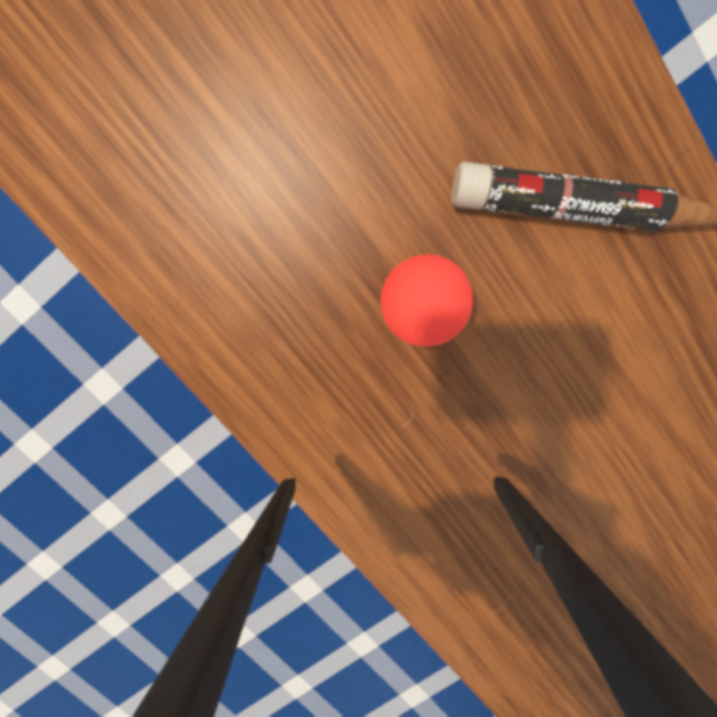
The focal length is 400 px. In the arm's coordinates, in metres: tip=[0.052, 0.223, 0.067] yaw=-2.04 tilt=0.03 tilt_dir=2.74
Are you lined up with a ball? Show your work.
Ball: pixel (426, 300)
Going straight down, the gripper lands at: (388, 427)
Gap right in the image: about 0.013 m
Gap up in the image: about 0.070 m
Image right, in the arm's axes = (cos(yaw), sin(yaw)) = (cos(-2.04), sin(-2.04)) = (-0.452, -0.892)
Image up, in the arm's axes = (-sin(yaw), cos(yaw)) = (0.892, -0.452)
Move = gap right * image right + gap up * image up = 0.013 * (-0.452, -0.892) + 0.070 * (0.892, -0.452) = (0.057, -0.043) m
New position = tip + move = (0.052, 0.223) + (0.057, -0.043) = (0.109, 0.180) m
Distance to move = sqrt(0.057^2 + (-0.043)^2) = 0.071 m
Lined up (within 0.02 m)? 0.071 >= 0.02, so no
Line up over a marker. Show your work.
Marker: pixel (581, 199)
Going straight down, the gripper lands at: (388, 427)
Gap right in the image: about 0.080 m
Gap up in the image: about 0.110 m
Image right, in the arm's axes = (cos(yaw), sin(yaw)) = (cos(-2.04), sin(-2.04)) = (-0.452, -0.892)
Image up, in the arm's axes = (-sin(yaw), cos(yaw)) = (0.892, -0.452)
Move = gap right * image right + gap up * image up = 0.080 * (-0.452, -0.892) + 0.110 * (0.892, -0.452) = (0.062, -0.121) m
New position = tip + move = (0.052, 0.223) + (0.062, -0.121) = (0.114, 0.102) m
Distance to move = sqrt(0.062^2 + (-0.121)^2) = 0.136 m
Lined up before moving (within 0.02 m)? 0.136 >= 0.02, so no
